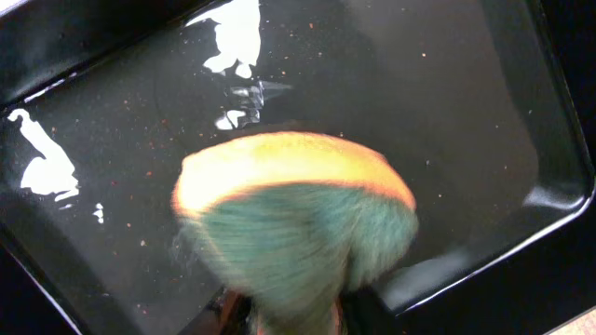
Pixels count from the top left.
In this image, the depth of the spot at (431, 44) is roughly 13.6 centimeters.
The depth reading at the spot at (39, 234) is 13.4 centimeters.
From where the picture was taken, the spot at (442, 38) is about 13.6 centimeters away.
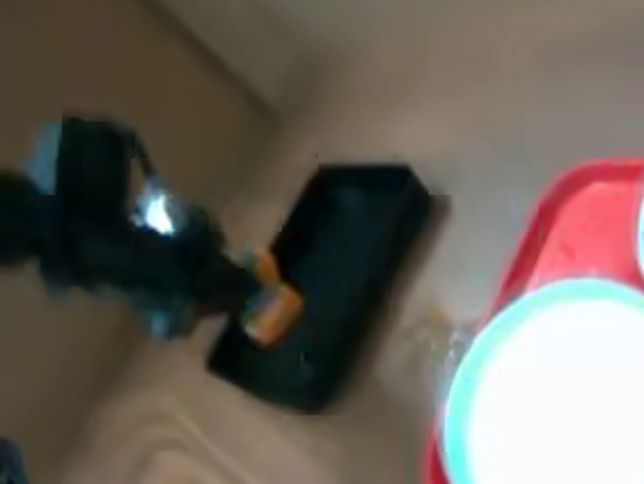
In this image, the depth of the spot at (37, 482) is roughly 102.1 centimeters.
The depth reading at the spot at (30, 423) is 101.5 centimeters.
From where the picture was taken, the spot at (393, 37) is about 101.0 centimeters away.
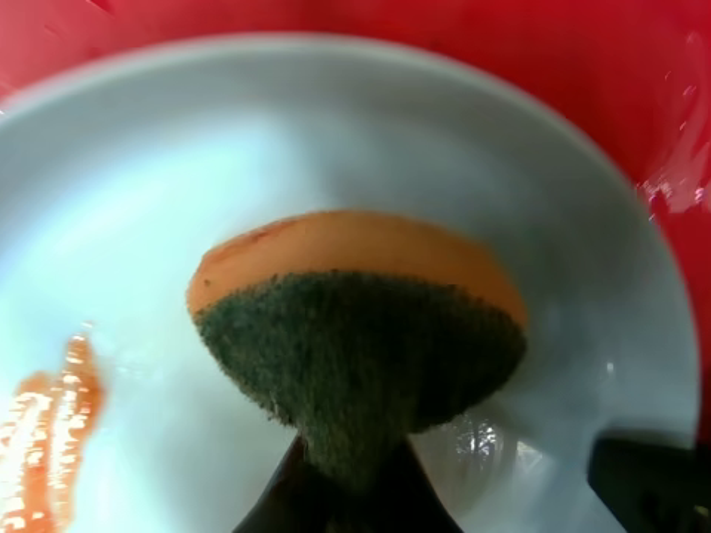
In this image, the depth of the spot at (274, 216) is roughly 9.3 centimeters.
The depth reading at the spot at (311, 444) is 7.4 centimeters.
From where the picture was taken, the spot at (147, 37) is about 8.3 centimeters away.
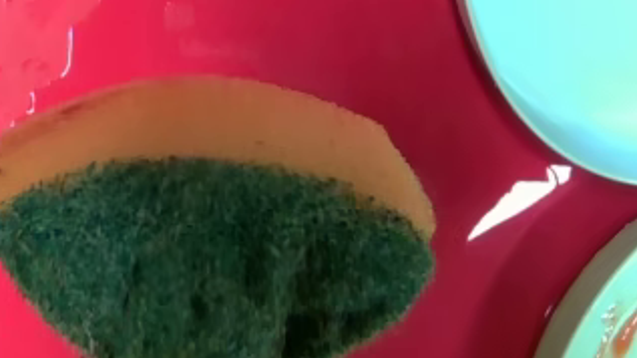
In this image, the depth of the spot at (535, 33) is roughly 22.7 centimeters.
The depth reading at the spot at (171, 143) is 7.7 centimeters.
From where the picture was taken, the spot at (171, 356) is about 7.4 centimeters away.
